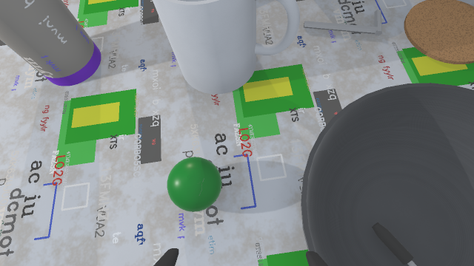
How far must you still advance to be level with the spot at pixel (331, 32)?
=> approximately 19.7 centimeters
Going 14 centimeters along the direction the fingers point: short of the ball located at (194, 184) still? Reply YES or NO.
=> NO
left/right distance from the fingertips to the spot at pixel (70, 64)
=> left: 17.1 centimeters
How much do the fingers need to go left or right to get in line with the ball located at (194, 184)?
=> left: 3.5 centimeters
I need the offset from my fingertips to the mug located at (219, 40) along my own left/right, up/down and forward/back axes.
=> left: 1.8 centimeters, up: 11.3 centimeters and forward: 9.7 centimeters
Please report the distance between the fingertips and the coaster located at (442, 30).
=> approximately 30.8 centimeters
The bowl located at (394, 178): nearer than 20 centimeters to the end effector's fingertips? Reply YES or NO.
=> YES
